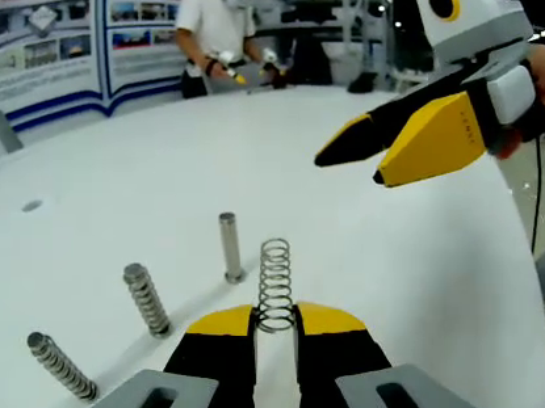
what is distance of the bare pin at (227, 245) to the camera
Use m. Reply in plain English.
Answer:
The distance from the camera to the bare pin at (227, 245) comes out to 0.198 m.
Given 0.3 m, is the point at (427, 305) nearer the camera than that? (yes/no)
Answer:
yes
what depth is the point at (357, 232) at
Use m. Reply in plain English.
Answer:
Seen from the camera, the point at (357, 232) lies at a depth of 0.267 m.
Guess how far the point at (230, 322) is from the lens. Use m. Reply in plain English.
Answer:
Seen from the camera, the point at (230, 322) lies at a depth of 0.093 m.
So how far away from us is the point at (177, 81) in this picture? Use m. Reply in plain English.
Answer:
Looking through the camera, the point at (177, 81) is about 2.355 m away.
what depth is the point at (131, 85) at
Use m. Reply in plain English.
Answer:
The point at (131, 85) appears at a camera distance of 1.970 m.
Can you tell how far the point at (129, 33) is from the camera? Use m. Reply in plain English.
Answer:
The image puts the point at (129, 33) at a depth of 1.739 m.
